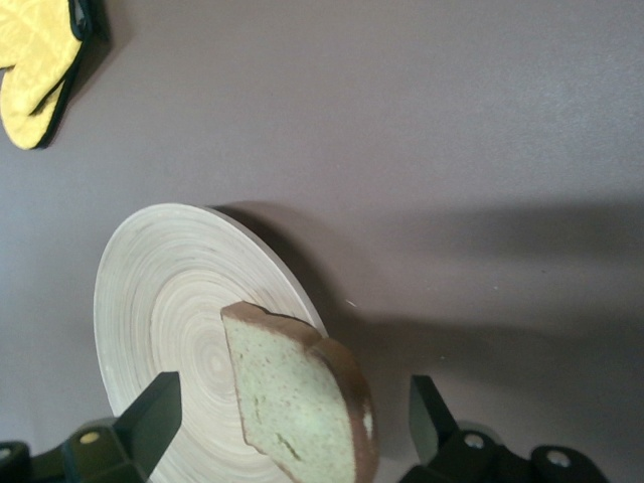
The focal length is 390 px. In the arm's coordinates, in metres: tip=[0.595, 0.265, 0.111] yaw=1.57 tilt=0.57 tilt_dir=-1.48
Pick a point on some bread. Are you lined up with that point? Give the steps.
Bread: pixel (303, 389)
Spot straight below the gripper: (399, 308)
Offset right in the picture ≈ -0.038 m
Offset up in the picture ≈ -0.041 m
Picture right, in the arm's axes = (cos(yaw), sin(yaw)) = (cos(1.57), sin(1.57)) = (0.001, 1.000)
Picture up, in the arm's axes = (-sin(yaw), cos(yaw)) = (-1.000, 0.001)
Move = offset right × picture right + offset up × picture up = -0.038 × (0.001, 1.000) + (-0.041) × (-1.000, 0.001) = (0.041, -0.038) m
Goal = tip + move = (0.595, 0.265) + (0.041, -0.038) = (0.636, 0.227) m
Length of the move = √(0.041² + (-0.038)²) = 0.056 m
Lined up (within 0.02 m)? 0.056 ≥ 0.02, so no
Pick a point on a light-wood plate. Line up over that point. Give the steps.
Light-wood plate: pixel (177, 262)
Spot straight below the gripper: (399, 308)
Offset right in the picture ≈ -0.197 m
Offset up in the picture ≈ 0.014 m
Picture right, in the arm's axes = (cos(yaw), sin(yaw)) = (cos(1.57), sin(1.57)) = (0.001, 1.000)
Picture up, in the arm's axes = (-sin(yaw), cos(yaw)) = (-1.000, 0.001)
Move = offset right × picture right + offset up × picture up = -0.197 × (0.001, 1.000) + 0.014 × (-1.000, 0.001) = (-0.014, -0.197) m
Goal = tip + move = (0.595, 0.265) + (-0.014, -0.197) = (0.581, 0.068) m
Length of the move = √((-0.014)² + (-0.197)²) = 0.197 m
Lined up to begin with (within 0.02 m)? 0.197 ≥ 0.02, so no
